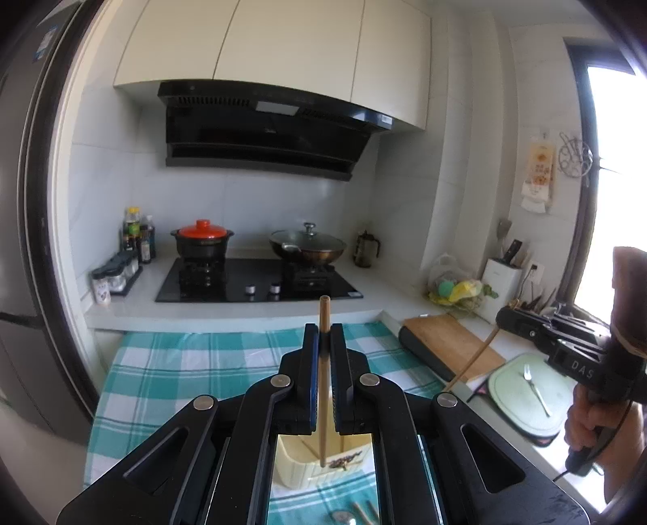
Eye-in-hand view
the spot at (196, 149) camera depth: 0.869 m.
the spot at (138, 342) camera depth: 0.543 m.
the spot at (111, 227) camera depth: 0.714 m.
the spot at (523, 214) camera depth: 0.807 m.
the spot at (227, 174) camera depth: 1.049 m.
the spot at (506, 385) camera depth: 0.469 m.
